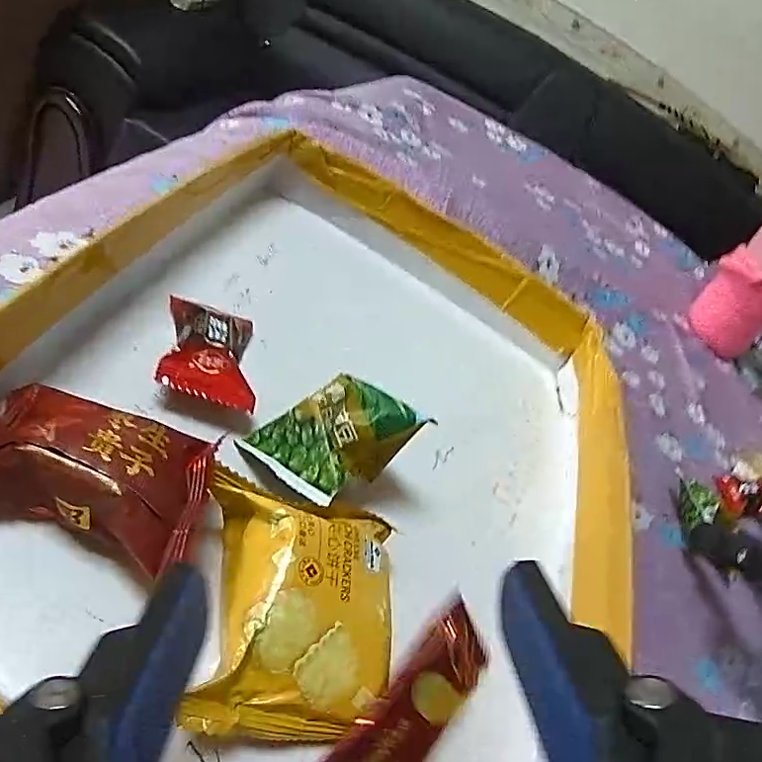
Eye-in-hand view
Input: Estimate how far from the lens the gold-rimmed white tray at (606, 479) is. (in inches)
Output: Depth: 10.3 inches.
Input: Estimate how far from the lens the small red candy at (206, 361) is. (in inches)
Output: Depth: 8.5 inches.
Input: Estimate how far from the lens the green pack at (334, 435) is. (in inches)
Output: Depth: 8.0 inches.
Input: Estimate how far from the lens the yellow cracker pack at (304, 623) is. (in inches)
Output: Depth: 6.0 inches.
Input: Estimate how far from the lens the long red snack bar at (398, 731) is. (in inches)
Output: Depth: 6.6 inches.
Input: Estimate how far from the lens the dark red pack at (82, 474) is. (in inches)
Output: Depth: 5.8 inches.
